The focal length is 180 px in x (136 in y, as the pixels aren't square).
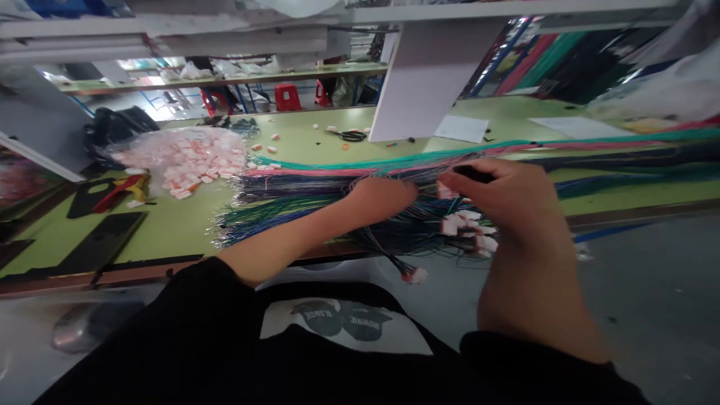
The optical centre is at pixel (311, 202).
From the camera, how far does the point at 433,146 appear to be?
58.1cm

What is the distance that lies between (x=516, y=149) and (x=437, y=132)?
0.232 m

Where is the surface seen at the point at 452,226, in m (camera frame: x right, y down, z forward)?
(0.230, 0.053, 0.290)

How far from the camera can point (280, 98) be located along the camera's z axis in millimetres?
2545

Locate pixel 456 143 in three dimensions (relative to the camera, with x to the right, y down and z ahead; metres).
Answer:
(0.486, -0.258, 0.597)

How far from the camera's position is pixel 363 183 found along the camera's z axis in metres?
0.226

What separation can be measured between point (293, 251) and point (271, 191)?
0.260 meters

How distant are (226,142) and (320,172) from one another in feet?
1.108

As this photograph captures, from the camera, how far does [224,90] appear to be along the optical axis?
2.217 metres

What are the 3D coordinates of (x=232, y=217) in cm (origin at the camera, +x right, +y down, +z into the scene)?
(-16.8, 4.6, 38.0)

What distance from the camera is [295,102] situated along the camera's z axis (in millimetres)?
2575

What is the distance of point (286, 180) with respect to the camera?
1.506 feet

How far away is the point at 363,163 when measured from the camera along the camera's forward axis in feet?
1.658

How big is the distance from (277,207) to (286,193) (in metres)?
0.055

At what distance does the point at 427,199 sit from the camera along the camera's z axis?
0.385 meters

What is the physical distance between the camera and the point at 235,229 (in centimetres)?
35.2
